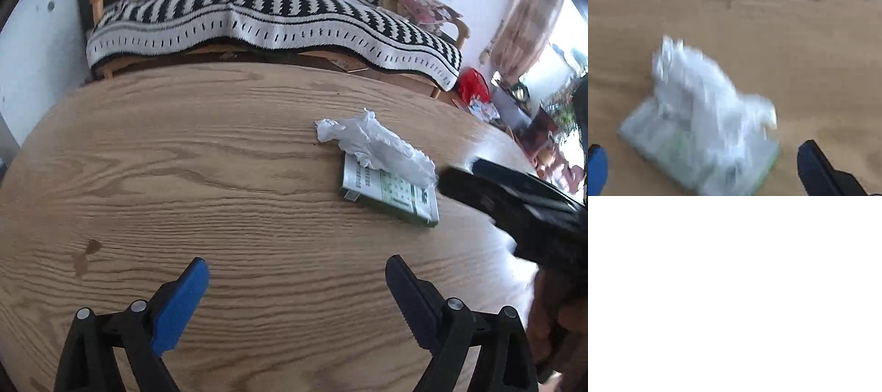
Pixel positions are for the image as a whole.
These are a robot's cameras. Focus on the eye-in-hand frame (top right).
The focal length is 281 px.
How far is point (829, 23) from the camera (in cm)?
23.9
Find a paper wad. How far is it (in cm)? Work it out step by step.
Position in the image: (707, 90)
Edge pixels: (666, 175), (732, 83)
Span in pixels = √((732 − 666)² + (175 − 83)²) = 113 px
Real span ≈ 7.2 cm
Distance from the camera = focal length × real span / span in pixels = 281 × 7.2 / 113 = 17.9 cm
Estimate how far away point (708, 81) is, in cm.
17.6
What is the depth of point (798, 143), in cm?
17.8
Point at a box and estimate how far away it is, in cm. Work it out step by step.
Position in the image: (652, 135)
Edge pixels: (667, 175), (732, 83)
Span in pixels = √((732 − 667)² + (175 − 83)²) = 113 px
Real span ≈ 7.2 cm
Distance from the camera = focal length × real span / span in pixels = 281 × 7.2 / 113 = 17.9 cm
